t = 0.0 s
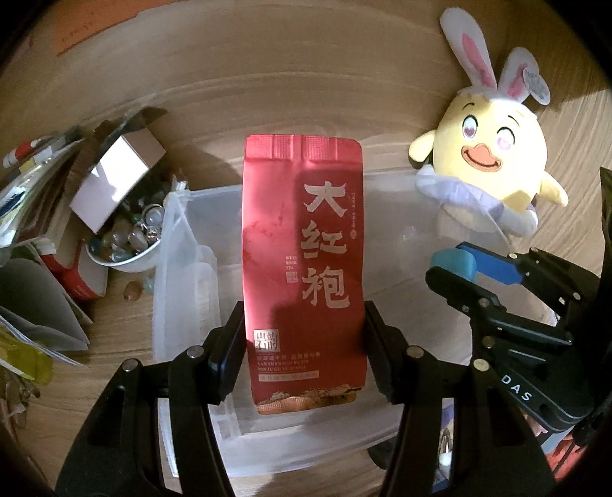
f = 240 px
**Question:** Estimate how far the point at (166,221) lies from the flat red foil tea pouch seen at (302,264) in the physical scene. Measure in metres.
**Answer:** 0.089

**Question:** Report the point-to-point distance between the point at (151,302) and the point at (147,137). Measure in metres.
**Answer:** 0.142

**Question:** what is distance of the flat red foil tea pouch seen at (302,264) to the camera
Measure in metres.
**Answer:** 0.100

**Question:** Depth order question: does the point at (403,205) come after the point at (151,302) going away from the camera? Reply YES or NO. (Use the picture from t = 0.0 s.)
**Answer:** YES

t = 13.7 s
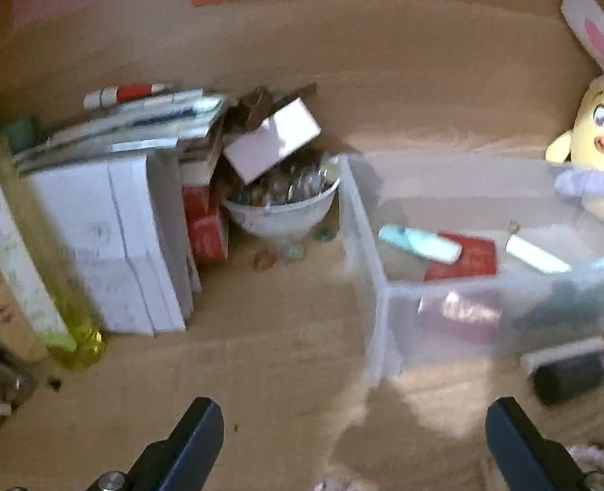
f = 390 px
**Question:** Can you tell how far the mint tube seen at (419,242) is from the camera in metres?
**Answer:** 0.299

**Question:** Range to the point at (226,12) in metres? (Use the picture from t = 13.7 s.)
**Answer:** 0.297

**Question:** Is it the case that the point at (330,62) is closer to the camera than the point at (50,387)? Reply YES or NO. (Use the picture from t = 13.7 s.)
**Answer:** NO

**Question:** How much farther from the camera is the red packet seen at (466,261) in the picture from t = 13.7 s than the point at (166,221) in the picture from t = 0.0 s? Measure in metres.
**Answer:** 0.163

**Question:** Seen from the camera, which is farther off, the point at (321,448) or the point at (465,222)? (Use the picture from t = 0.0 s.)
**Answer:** point at (465,222)

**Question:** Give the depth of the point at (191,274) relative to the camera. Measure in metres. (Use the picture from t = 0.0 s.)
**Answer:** 0.150

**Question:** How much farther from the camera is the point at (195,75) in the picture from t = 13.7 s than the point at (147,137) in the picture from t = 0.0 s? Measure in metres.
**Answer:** 0.179

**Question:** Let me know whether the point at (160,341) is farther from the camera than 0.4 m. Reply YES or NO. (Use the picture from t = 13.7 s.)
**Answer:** NO

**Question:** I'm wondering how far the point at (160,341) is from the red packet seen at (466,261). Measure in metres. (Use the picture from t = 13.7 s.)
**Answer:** 0.242

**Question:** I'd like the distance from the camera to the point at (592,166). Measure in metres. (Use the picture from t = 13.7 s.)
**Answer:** 0.320

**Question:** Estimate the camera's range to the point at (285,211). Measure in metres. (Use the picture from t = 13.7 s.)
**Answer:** 0.297

